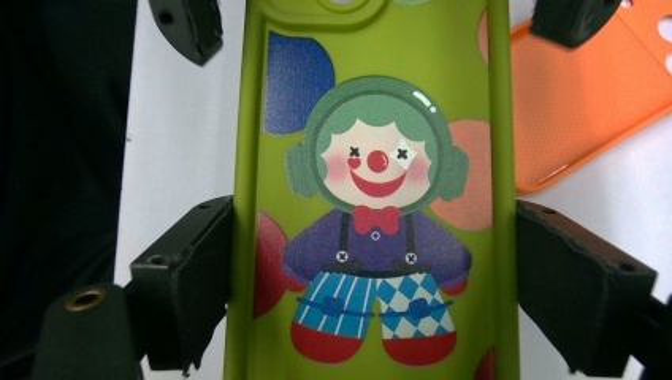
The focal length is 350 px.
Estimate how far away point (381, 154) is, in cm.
7.8
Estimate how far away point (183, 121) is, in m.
0.17
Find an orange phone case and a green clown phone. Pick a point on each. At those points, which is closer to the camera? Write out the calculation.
Orange phone case: pixel (591, 91), depth ≈ 17.6 cm
Green clown phone: pixel (374, 263), depth ≈ 7.5 cm
Compare the depths: 7.5 < 17.6
Closer to the camera: green clown phone
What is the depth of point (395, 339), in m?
0.07
